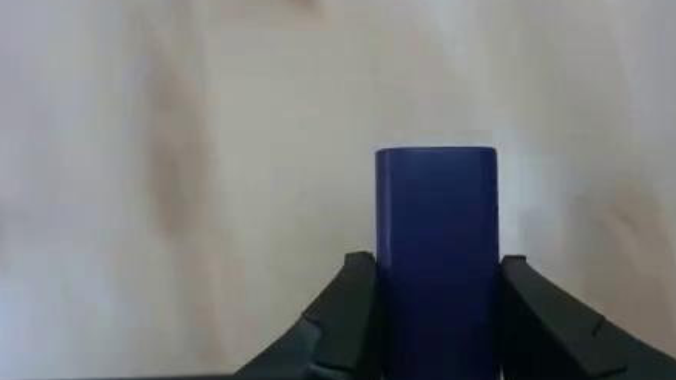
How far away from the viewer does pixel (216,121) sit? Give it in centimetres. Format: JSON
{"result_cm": 17}
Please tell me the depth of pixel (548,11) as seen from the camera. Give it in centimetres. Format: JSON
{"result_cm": 15}
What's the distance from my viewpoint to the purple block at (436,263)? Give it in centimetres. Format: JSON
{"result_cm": 9}
